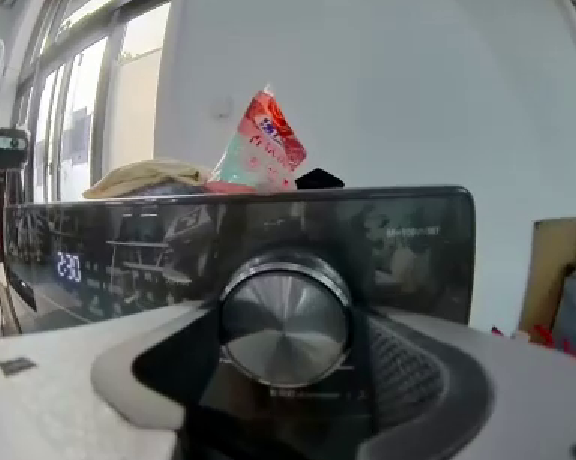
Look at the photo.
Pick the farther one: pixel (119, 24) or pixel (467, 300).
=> pixel (119, 24)
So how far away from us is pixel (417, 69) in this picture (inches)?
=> 26.6
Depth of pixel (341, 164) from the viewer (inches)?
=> 31.9
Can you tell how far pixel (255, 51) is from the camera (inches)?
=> 31.0
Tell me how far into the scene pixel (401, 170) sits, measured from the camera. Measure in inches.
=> 30.2
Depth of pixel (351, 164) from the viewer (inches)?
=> 31.5
